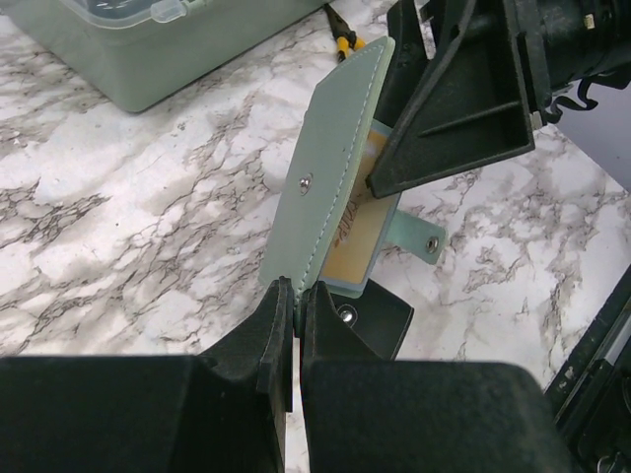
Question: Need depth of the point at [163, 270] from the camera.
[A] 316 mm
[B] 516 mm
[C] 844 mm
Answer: A

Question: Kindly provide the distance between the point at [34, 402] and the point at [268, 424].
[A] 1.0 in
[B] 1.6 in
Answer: B

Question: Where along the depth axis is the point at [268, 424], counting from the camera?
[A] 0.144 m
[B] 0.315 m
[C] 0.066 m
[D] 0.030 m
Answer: C

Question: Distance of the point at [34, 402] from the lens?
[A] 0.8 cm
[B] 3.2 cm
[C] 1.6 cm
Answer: B

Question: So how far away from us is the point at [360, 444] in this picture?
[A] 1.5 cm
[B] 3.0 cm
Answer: B

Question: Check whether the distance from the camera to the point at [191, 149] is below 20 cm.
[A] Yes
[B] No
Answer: B

